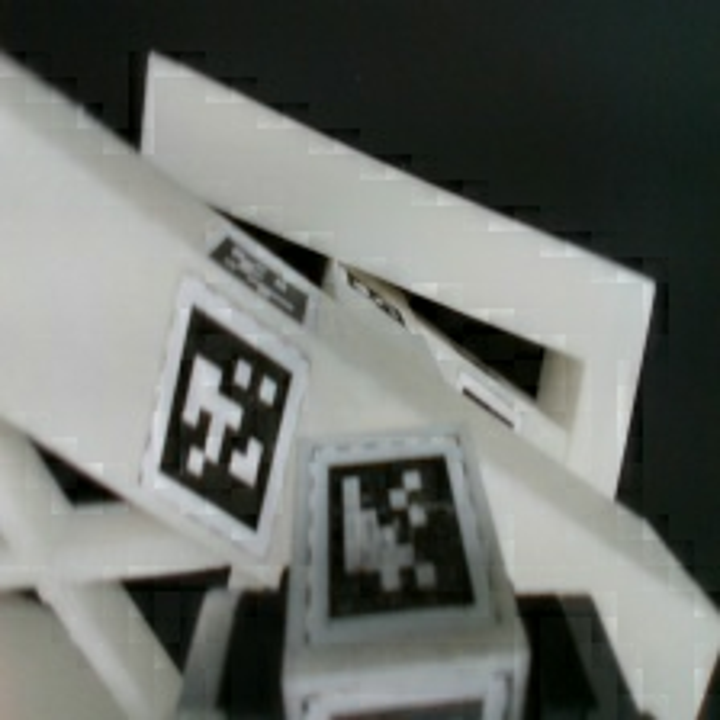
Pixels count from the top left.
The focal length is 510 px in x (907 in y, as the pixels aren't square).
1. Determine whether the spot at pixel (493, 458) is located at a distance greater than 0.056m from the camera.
Yes
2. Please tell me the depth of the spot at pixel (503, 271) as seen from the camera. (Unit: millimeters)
168mm
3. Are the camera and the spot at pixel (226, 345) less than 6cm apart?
No
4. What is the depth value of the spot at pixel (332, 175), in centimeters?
16.0cm
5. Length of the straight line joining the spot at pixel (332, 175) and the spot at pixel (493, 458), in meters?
0.072m
